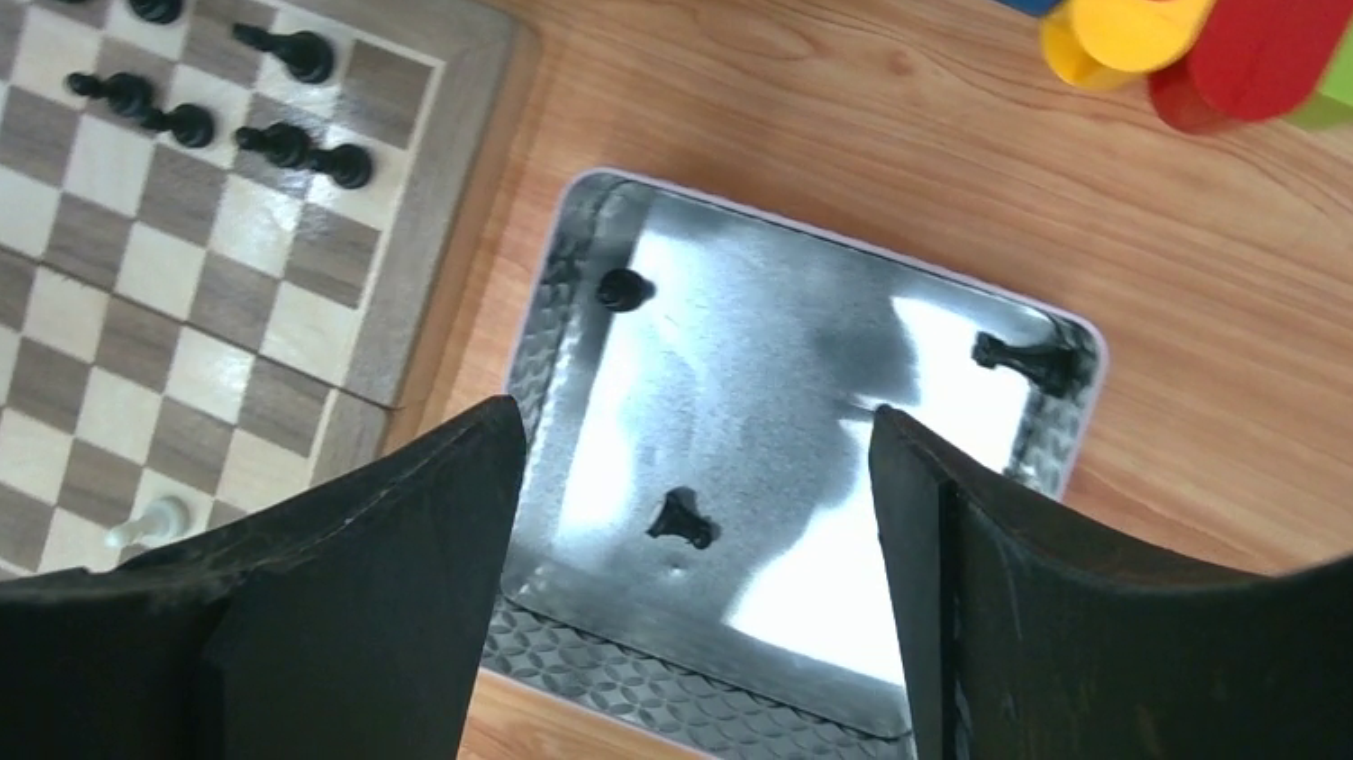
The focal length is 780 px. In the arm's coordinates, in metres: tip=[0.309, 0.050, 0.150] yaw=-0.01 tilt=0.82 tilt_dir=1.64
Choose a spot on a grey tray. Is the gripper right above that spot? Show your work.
Grey tray: pixel (701, 395)
Where the gripper would land: (744, 350)
Gap right in the picture: about -0.015 m
Gap up in the picture: about -0.017 m
Picture right, in the arm's axes = (cos(yaw), sin(yaw)) = (cos(-0.01), sin(-0.01)) = (1.000, -0.010)
Picture up, in the arm's axes = (-sin(yaw), cos(yaw)) = (0.010, 1.000)
Move = gap right * picture right + gap up * picture up = -0.015 * (1.000, -0.010) + (-0.017) * (0.010, 1.000) = (-0.015, -0.017) m
New position = tip + move = (0.309, 0.050) + (-0.015, -0.017) = (0.294, 0.033) m
Length of the move = sqrt((-0.015)^2 + (-0.017)^2) = 0.023 m
Lined up (within 0.02 m)? 0.023 >= 0.02, so no
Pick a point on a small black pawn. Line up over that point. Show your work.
Small black pawn: pixel (303, 49)
Where the gripper would land: (744, 350)
Gap right in the picture: about -0.144 m
Gap up in the picture: about 0.104 m
Picture right, in the arm's axes = (cos(yaw), sin(yaw)) = (cos(-0.01), sin(-0.01)) = (1.000, -0.010)
Picture up, in the arm's axes = (-sin(yaw), cos(yaw)) = (0.010, 1.000)
Move = gap right * picture right + gap up * picture up = -0.144 * (1.000, -0.010) + 0.104 * (0.010, 1.000) = (-0.143, 0.105) m
New position = tip + move = (0.309, 0.050) + (-0.143, 0.105) = (0.166, 0.155) m
Length of the move = sqrt((-0.143)^2 + 0.105^2) = 0.177 m
Lined up to begin with (within 0.02 m)? 0.177 >= 0.02, so no
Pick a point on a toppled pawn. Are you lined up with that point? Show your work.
Toppled pawn: pixel (283, 143)
Where the gripper would land: (744, 350)
Gap right in the picture: about -0.155 m
Gap up in the picture: about 0.073 m
Picture right, in the arm's axes = (cos(yaw), sin(yaw)) = (cos(-0.01), sin(-0.01)) = (1.000, -0.010)
Picture up, in the arm's axes = (-sin(yaw), cos(yaw)) = (0.010, 1.000)
Move = gap right * picture right + gap up * picture up = -0.155 * (1.000, -0.010) + 0.073 * (0.010, 1.000) = (-0.154, 0.075) m
New position = tip + move = (0.309, 0.050) + (-0.154, 0.075) = (0.155, 0.125) m
Length of the move = sqrt((-0.154)^2 + 0.075^2) = 0.171 m
Lined up (within 0.02 m)? 0.171 >= 0.02, so no
